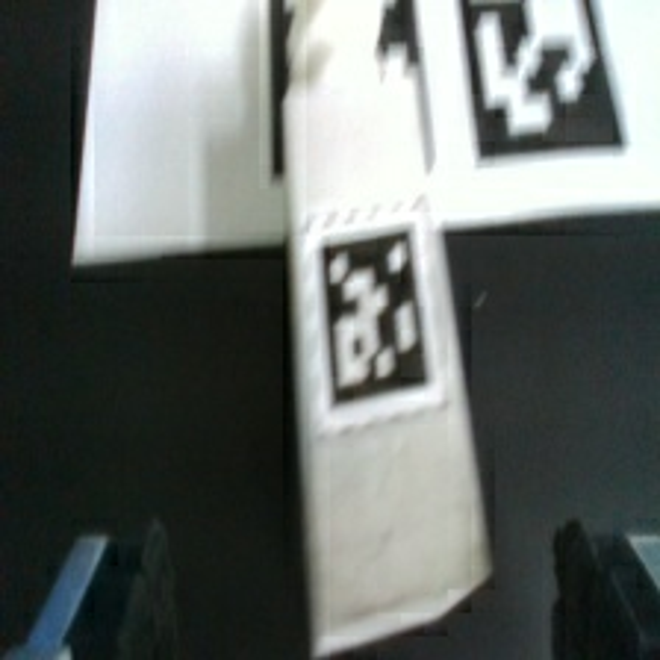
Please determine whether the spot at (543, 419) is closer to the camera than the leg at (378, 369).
Nope
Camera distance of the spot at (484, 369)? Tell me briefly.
It's roughly 0.12 meters from the lens.
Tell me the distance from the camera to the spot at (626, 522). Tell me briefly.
That's 0.11 meters.
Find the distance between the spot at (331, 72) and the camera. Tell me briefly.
0.11 meters, roughly.
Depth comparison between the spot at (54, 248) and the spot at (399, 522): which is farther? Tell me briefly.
I think the spot at (54, 248).
